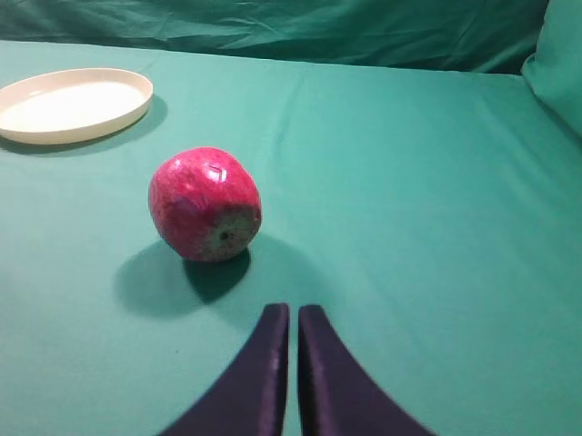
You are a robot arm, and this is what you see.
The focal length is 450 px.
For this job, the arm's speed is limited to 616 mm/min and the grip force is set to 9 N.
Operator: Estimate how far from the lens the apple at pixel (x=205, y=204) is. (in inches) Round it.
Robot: 11 inches
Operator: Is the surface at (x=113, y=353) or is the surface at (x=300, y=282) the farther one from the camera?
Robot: the surface at (x=300, y=282)
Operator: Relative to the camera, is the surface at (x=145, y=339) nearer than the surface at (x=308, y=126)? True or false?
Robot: true
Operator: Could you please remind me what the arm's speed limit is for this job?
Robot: The arm's speed limit is 616 mm/min.
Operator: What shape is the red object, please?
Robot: Roundish, like a ball
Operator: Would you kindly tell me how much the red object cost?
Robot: I'm sorry, but I can't tell its price from the photo.
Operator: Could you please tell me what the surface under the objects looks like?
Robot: A plain, smooth green surface
